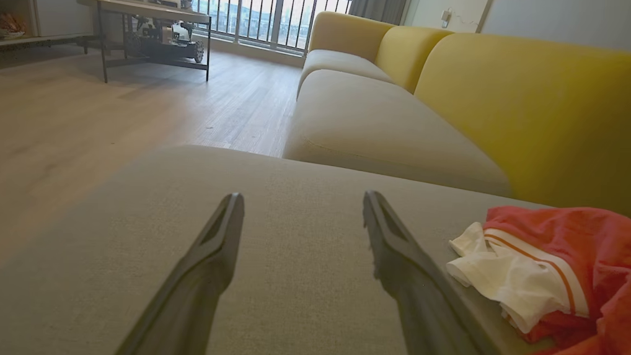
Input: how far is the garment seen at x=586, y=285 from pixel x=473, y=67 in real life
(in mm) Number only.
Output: 1099
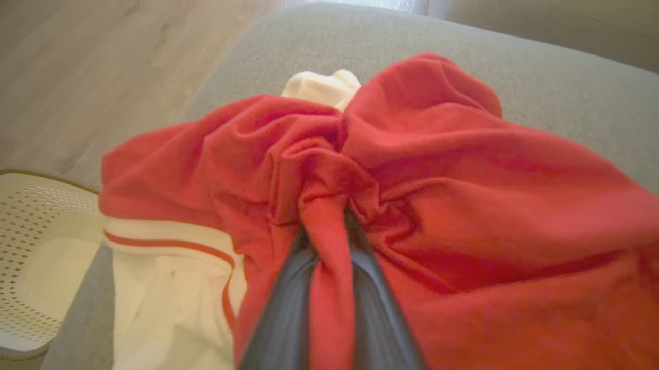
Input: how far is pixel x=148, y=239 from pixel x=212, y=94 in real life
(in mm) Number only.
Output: 113
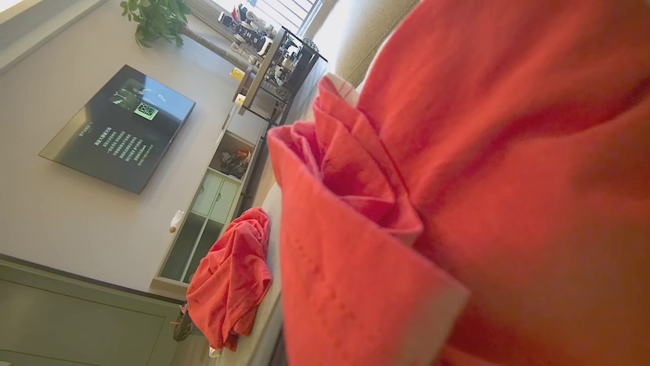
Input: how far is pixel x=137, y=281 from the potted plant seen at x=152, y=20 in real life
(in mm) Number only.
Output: 2773
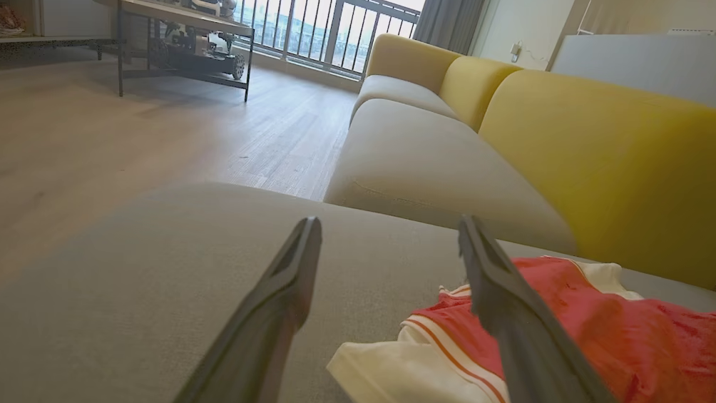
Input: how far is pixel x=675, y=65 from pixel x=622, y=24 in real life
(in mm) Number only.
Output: 880
